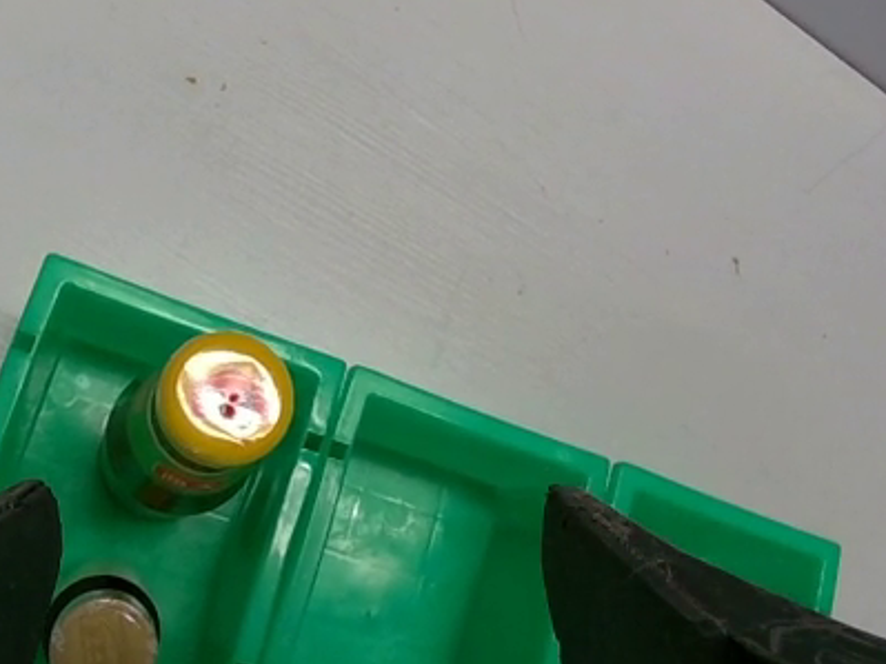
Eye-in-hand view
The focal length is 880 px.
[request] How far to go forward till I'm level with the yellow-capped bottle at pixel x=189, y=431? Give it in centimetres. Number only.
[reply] 4.4
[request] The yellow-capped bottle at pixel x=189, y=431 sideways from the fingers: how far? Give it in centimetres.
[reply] left 2.8
